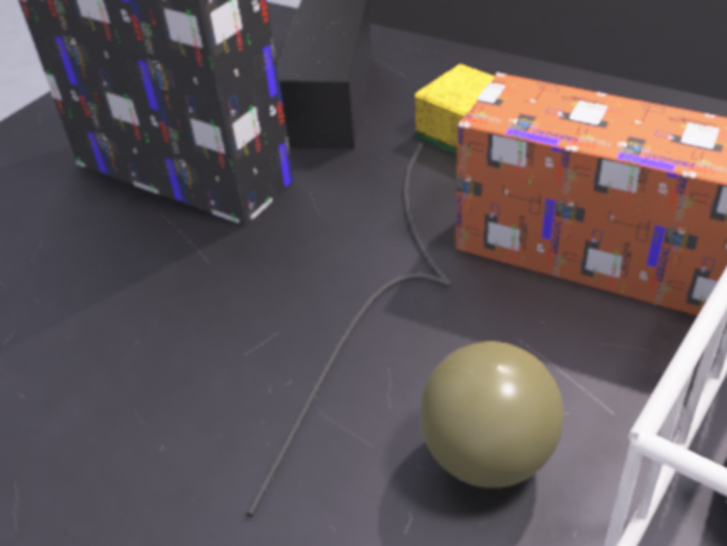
- how far away is the box seen at (610,188) from the camera in this shot
Answer in cm.
- 43.5 cm
- Hey, which is nearer the camera, the surface at (350,469) or the surface at (440,241)?
- The surface at (350,469)
- Which of the surface at (597,230) or the ball seen at (492,414) is the shorter distance from the camera?
- The ball seen at (492,414)
- What's the additional depth of the surface at (10,22) compared with the surface at (81,126) in cm?
- 207.3 cm
